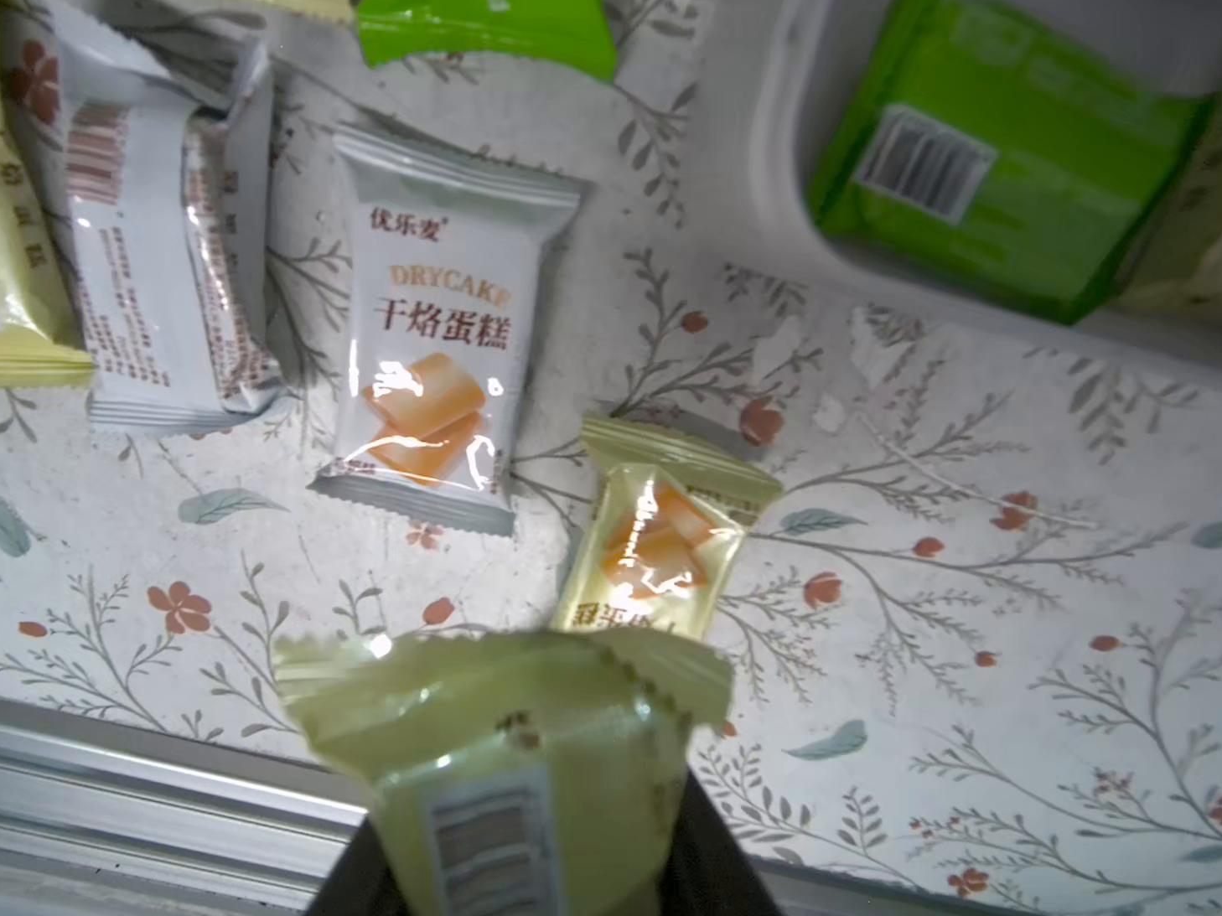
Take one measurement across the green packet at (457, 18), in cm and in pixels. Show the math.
True size ≈ 5.1 cm
Edges: (358, 18), (604, 18)
Size in pixels = 604 − 358 = 246 px
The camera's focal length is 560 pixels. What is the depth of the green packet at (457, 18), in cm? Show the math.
Distance from the camera = focal length × true size ÷ size in pixels = 560 × 5.1 ÷ 246 = 11.6 cm
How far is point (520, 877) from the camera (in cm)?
6.4
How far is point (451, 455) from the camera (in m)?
0.143
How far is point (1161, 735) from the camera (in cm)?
19.3
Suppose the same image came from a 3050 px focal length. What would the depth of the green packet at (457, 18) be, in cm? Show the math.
Distance from the camera = focal length × true size ÷ size in pixels = 3050 × 5.1 ÷ 246 = 63.2 cm
